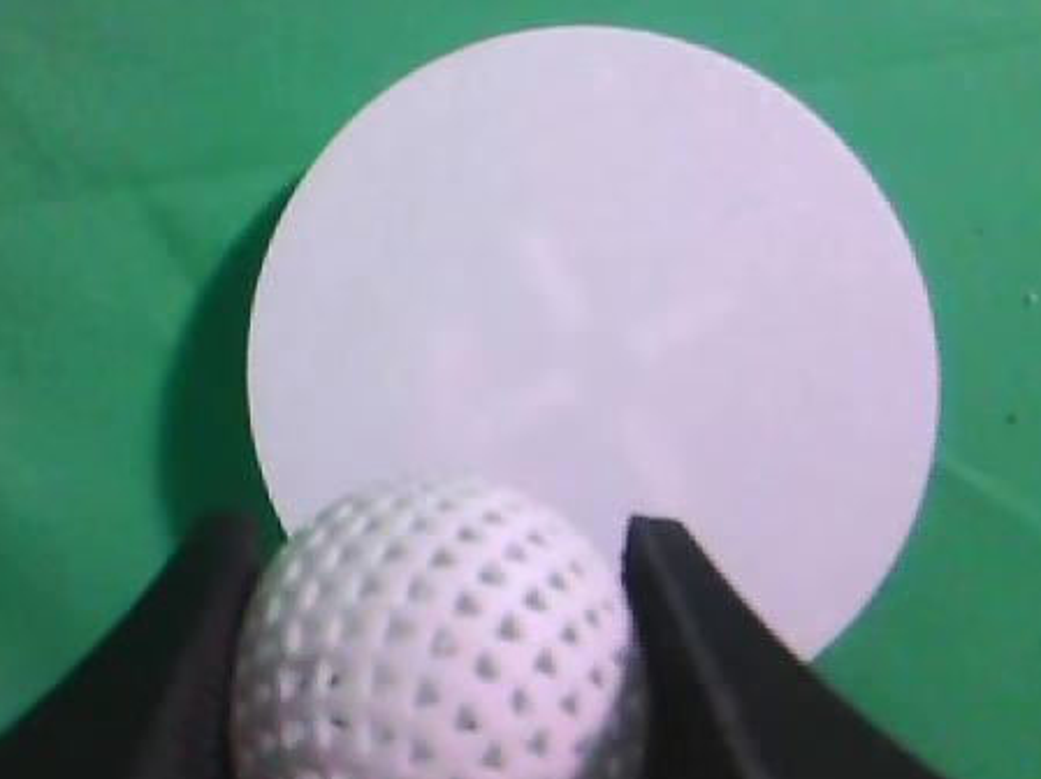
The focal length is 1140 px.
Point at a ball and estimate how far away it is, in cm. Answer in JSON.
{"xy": [439, 708], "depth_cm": 8.6}
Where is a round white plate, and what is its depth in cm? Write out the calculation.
Location: (583, 270)
Opposite edges: (275, 232), (937, 396)
Span in pixels = √((937 - 275)² + (396 - 232)²) = 682 px
Physical span ≈ 11.5 cm
Distance from the camera = focal length · physical span / span in pixels = 1140 · 11.5 / 682 = 19.2 cm
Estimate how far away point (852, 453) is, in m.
0.19
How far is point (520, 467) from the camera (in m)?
0.19
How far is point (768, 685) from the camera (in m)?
0.09
